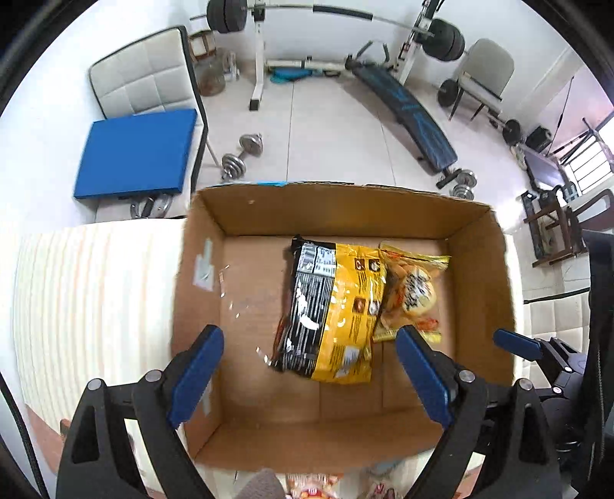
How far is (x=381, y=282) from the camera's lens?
25.7 cm

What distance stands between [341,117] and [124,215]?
4.628ft

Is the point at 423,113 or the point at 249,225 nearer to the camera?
the point at 249,225

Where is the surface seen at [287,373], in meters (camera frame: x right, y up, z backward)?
(-0.028, -0.132, -0.253)

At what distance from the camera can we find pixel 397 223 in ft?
0.853

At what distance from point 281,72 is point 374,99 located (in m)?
0.750

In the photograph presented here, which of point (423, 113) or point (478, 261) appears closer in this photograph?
point (478, 261)

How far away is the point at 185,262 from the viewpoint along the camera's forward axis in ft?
0.593

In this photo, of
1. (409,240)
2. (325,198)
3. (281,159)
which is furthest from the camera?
(281,159)

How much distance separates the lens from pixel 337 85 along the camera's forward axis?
1.463m

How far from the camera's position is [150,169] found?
0.514 meters

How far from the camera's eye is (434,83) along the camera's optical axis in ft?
4.842

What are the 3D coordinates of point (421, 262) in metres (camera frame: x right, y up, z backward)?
(0.129, -0.001, -0.252)

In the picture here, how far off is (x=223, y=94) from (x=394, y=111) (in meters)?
1.219

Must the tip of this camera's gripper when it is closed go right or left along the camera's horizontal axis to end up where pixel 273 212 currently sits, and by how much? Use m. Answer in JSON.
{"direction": "left", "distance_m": 0.039}

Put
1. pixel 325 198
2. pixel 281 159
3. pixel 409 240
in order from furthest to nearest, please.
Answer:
pixel 281 159 > pixel 409 240 > pixel 325 198

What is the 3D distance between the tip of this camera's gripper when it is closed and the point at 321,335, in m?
0.116

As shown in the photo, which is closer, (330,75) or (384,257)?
(384,257)

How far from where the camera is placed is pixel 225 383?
243 mm

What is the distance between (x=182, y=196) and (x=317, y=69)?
63.61 inches

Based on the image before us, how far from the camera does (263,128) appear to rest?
125.0cm

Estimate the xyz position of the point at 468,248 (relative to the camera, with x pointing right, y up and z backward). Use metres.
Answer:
(0.209, 0.017, -0.260)

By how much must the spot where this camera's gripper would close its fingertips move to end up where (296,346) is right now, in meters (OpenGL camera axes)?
(-0.015, -0.055, -0.104)

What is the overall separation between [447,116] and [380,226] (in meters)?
2.138

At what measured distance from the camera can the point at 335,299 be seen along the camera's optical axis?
24.5cm

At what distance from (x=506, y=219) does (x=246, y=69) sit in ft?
7.870

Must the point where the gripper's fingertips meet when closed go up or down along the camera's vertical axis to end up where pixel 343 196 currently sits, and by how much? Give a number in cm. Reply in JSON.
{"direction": "up", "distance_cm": 9.5}
